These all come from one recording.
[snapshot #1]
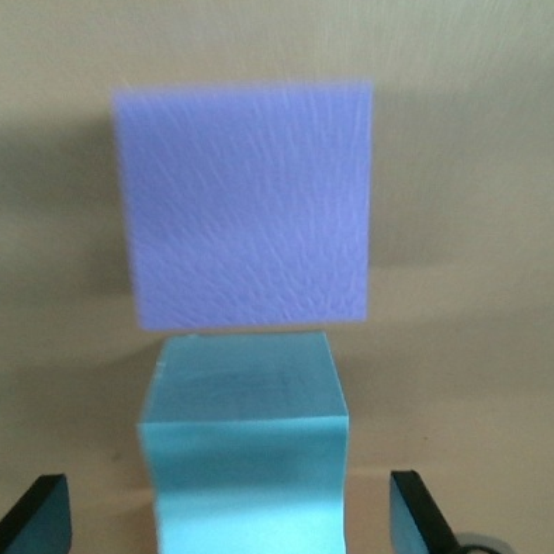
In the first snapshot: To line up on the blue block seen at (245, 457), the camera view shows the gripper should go up.
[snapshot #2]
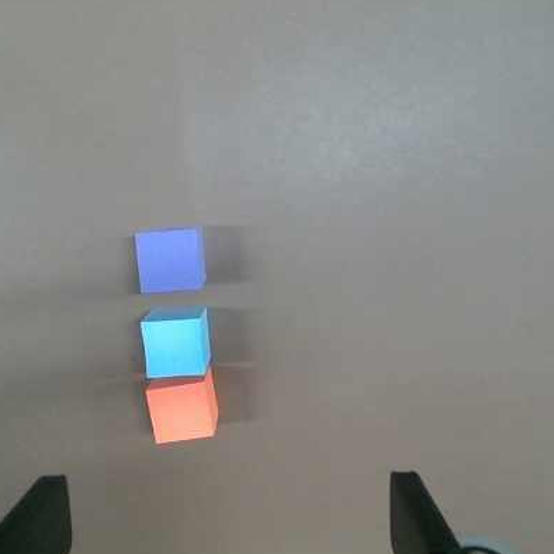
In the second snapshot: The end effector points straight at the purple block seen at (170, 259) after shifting 8 centimetres to the left and 4 centimetres up.
